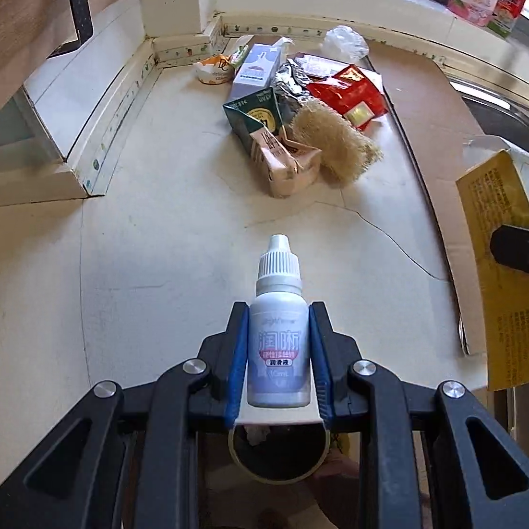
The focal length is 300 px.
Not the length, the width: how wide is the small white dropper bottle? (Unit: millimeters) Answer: 22
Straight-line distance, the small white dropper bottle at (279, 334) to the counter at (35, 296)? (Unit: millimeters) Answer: 234
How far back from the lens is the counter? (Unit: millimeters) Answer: 195
